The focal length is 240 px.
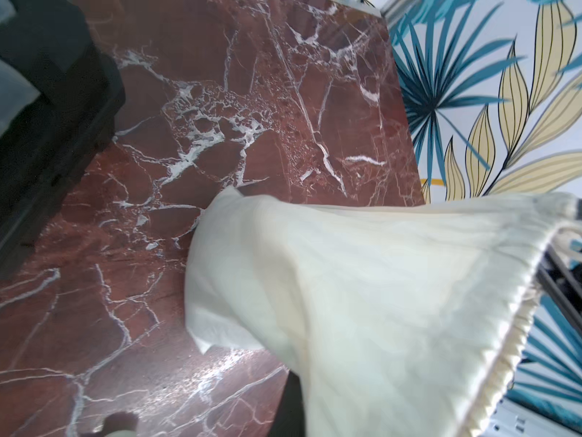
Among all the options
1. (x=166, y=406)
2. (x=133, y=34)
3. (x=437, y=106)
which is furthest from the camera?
(x=437, y=106)

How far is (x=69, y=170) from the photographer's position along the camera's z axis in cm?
21.2

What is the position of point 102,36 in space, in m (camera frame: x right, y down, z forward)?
(-0.230, -0.210, 0.321)

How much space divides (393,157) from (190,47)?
457 millimetres

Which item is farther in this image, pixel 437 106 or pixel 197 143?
pixel 437 106

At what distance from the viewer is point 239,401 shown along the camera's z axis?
35.5 centimetres

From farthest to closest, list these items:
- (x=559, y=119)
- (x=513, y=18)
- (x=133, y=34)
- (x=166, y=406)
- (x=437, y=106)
(x=437, y=106)
(x=513, y=18)
(x=559, y=119)
(x=133, y=34)
(x=166, y=406)

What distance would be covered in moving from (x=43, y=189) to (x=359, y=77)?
562 mm

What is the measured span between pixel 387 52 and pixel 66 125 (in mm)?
677

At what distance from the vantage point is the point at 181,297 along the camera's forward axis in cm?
33.3

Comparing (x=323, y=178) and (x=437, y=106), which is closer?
(x=323, y=178)

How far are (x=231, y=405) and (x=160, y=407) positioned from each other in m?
0.09

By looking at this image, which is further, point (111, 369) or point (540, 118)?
point (540, 118)

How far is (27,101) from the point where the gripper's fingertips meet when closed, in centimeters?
20.2

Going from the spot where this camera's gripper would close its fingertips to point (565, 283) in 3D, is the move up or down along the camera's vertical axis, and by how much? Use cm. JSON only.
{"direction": "up", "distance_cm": 2.5}

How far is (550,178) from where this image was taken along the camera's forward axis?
45.2 centimetres

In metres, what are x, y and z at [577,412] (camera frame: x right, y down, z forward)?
(0.644, 0.407, 0.498)

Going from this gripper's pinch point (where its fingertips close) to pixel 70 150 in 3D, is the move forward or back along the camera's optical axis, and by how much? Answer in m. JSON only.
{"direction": "forward", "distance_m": 0.110}

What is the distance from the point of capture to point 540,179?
1.526ft

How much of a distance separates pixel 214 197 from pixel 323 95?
0.30 metres

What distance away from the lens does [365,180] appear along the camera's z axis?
0.52m

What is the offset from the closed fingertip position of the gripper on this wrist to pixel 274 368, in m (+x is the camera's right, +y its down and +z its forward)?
(-0.032, 0.168, 0.289)

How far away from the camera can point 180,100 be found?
1.169ft

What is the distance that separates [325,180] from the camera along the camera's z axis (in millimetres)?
470

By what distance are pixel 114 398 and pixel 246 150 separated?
333 mm

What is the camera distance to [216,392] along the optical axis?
342 millimetres

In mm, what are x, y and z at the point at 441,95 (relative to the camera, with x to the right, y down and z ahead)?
(384, -292, 593)
